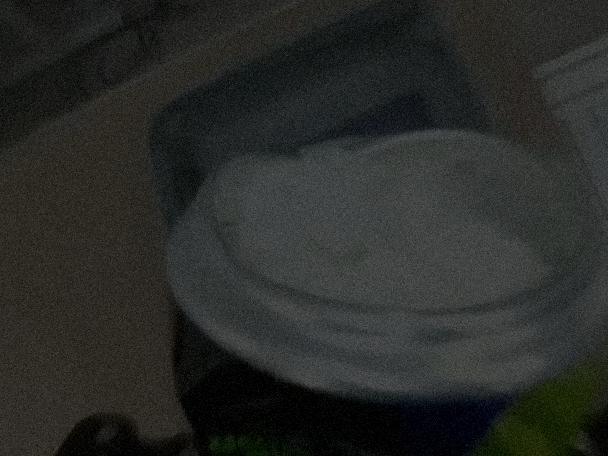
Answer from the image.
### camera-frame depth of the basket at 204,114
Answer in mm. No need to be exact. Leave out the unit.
478

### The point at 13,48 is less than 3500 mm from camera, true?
yes

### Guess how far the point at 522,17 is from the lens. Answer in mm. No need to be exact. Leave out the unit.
1400

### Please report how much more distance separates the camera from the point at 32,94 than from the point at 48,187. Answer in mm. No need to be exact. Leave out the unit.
1168

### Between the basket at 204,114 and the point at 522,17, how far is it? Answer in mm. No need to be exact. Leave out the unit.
1153

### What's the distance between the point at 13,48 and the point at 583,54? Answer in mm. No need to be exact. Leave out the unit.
1700

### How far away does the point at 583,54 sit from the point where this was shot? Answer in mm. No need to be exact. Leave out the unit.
597

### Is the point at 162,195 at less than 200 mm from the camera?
no

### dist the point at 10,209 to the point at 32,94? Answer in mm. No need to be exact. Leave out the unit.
1309

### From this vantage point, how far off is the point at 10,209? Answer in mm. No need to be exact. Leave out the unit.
585

